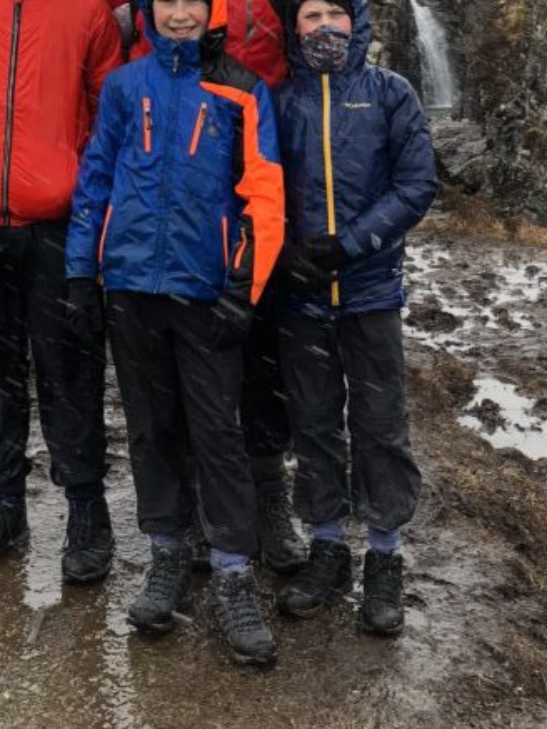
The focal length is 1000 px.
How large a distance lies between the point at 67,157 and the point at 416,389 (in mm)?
4898

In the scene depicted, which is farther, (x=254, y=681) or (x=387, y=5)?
(x=387, y=5)

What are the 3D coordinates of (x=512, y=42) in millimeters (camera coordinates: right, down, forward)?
(5429, -7318, 22315)

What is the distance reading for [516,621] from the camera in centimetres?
503

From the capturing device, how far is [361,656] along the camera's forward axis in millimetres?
4557

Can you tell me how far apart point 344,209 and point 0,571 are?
2.41 meters

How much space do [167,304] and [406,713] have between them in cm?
193

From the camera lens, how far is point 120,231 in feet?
13.1

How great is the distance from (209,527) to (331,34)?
219 centimetres

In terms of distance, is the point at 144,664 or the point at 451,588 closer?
the point at 144,664

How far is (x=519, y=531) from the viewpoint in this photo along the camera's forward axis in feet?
20.0

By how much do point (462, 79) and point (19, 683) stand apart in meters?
25.0

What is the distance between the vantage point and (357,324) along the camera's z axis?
176 inches

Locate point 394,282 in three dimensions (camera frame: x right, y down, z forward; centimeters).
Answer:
(54, -37, 446)

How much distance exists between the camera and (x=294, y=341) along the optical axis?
4537mm

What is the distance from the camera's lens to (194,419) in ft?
14.1

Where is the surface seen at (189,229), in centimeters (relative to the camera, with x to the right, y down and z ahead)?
(-34, -54, 397)

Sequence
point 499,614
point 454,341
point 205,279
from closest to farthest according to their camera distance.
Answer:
1. point 205,279
2. point 499,614
3. point 454,341

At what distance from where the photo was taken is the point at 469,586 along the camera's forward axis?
528 centimetres

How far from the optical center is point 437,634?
4.81m

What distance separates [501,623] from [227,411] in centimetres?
180

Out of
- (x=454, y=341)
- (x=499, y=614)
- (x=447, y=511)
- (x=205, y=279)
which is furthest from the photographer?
(x=454, y=341)

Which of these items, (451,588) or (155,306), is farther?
(451,588)
